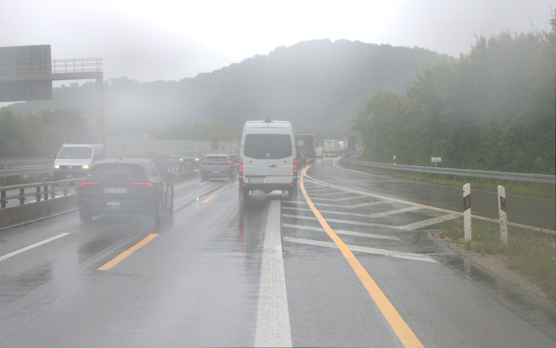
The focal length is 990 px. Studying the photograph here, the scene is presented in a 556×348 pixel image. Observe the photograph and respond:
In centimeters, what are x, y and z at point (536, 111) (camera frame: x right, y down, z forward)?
(1251, -283, 4768)

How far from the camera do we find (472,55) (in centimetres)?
5808

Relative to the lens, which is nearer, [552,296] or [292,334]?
[292,334]

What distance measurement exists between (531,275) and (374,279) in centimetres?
209

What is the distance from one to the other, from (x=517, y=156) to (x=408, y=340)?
43.8 metres

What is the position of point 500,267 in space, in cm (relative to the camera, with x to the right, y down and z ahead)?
(309, 133, 1365)

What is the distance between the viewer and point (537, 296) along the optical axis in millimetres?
11005

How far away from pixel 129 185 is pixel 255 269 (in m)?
11.9

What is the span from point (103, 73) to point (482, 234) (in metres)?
61.0

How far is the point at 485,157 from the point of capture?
187ft

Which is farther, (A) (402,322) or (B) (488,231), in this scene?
(B) (488,231)

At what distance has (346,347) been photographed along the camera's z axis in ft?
26.2

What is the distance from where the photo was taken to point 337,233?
63.3 feet

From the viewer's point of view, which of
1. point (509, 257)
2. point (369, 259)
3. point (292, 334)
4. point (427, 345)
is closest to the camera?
point (427, 345)

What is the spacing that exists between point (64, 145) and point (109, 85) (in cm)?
5514

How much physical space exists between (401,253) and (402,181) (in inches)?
1971

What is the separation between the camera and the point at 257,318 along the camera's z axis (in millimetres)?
9256

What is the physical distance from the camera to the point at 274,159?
32213 mm

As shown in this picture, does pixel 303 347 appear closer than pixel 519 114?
Yes

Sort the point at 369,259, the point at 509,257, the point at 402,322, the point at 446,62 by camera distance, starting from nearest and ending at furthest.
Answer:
the point at 402,322
the point at 369,259
the point at 509,257
the point at 446,62

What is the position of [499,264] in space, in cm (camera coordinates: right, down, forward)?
(316, 132, 1407)

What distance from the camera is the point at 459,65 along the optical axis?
58.5 meters

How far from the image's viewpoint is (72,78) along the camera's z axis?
76.2 metres
